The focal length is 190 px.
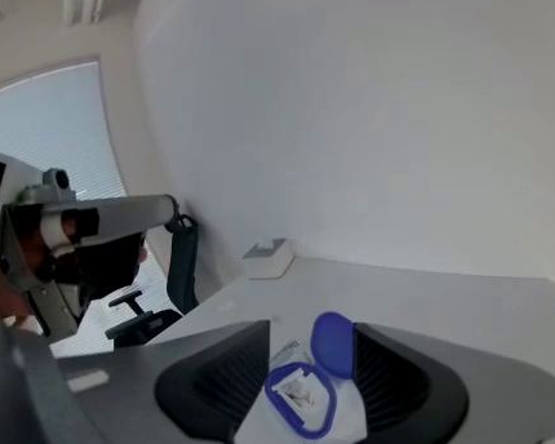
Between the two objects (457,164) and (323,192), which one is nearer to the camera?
(457,164)

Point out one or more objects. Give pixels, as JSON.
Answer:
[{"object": "blue ring", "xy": [302, 400]}]

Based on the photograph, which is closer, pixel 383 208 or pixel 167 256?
pixel 383 208

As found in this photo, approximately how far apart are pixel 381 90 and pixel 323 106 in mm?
121

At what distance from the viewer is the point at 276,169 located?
523 millimetres

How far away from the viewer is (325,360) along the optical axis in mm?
200

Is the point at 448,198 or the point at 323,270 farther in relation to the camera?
the point at 323,270

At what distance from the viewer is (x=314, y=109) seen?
0.374 meters

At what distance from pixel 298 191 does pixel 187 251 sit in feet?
2.246

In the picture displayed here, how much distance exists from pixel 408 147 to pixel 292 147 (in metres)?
0.264

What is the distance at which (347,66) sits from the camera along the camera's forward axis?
289 millimetres

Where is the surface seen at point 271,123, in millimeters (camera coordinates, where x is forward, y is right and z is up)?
(469, -20, 250)

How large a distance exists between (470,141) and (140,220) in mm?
428

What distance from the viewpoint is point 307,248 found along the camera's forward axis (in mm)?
568

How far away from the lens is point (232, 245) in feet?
2.892

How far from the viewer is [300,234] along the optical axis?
566mm

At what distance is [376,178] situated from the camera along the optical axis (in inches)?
13.47

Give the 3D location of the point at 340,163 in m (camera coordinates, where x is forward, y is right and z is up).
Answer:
(0.385, 0.129, 0.125)
